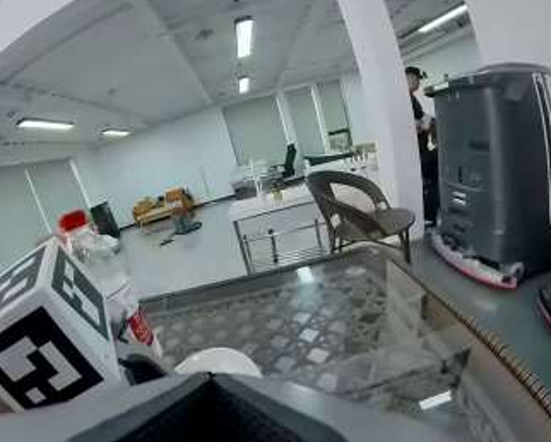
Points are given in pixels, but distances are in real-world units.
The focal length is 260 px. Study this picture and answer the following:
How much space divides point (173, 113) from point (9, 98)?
3.64 metres

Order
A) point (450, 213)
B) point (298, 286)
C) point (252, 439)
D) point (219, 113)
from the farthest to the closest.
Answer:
1. point (219, 113)
2. point (450, 213)
3. point (298, 286)
4. point (252, 439)

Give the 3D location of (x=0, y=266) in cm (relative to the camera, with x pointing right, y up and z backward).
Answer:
(-418.2, -63.1, -254.9)

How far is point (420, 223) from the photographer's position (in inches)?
71.10

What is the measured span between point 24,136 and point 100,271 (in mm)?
5120

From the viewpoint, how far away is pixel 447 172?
137.1cm

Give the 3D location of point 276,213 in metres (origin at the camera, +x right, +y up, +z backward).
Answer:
(0.008, 0.052, -1.759)

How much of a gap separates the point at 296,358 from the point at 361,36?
1.92 metres

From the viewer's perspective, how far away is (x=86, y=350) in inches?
3.60

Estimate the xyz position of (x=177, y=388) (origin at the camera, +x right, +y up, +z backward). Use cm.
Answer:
(-3.5, -6.4, -8.1)

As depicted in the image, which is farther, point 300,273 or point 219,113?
point 219,113

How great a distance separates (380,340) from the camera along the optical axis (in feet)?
0.96

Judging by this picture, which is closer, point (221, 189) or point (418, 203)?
point (418, 203)

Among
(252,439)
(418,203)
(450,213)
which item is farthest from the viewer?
(418,203)

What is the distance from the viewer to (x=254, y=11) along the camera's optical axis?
2.64 m

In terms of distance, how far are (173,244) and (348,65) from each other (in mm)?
5431

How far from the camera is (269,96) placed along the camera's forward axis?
577.9 cm

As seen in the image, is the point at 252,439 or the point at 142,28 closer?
the point at 252,439

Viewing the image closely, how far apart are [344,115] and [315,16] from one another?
3351 mm

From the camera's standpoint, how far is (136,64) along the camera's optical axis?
9.224ft

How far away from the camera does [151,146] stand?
5.37 m

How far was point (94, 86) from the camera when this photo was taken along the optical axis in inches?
112.13

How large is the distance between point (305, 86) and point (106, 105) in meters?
4.34
